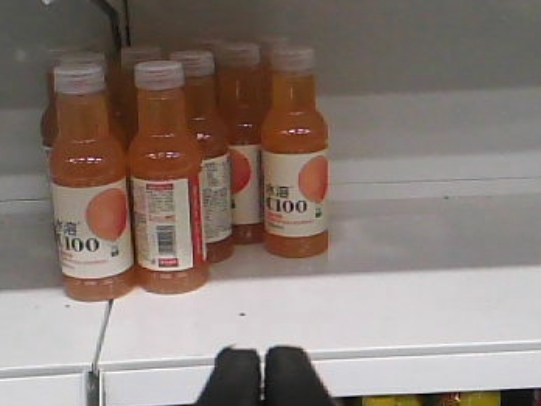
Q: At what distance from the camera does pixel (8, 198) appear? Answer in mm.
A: About 867 millimeters.
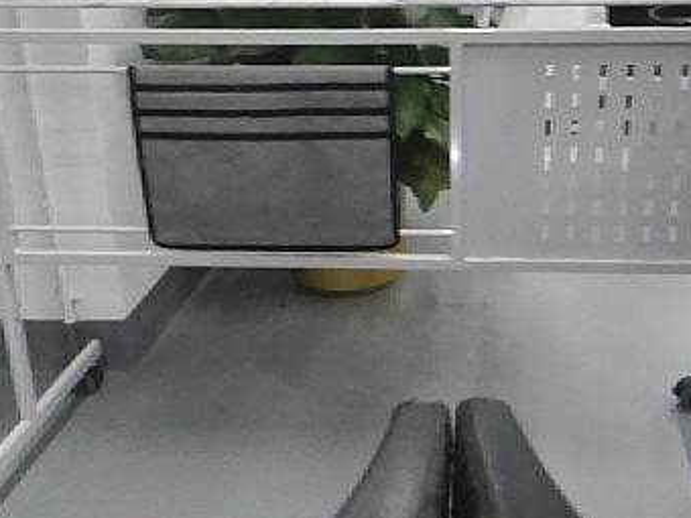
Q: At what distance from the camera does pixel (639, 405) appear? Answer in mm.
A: About 1905 millimeters.
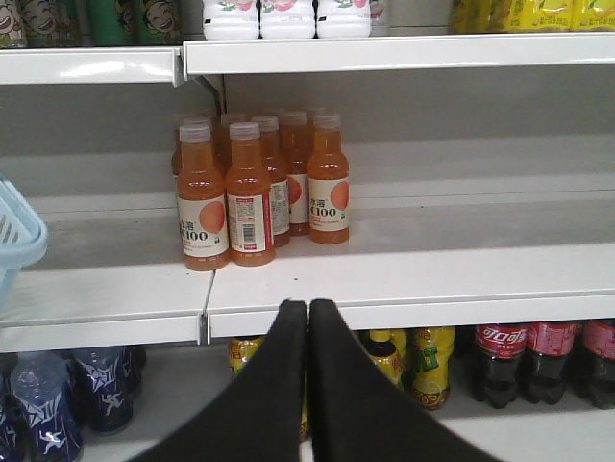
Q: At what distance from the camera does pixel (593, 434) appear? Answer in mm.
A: About 758 millimeters.
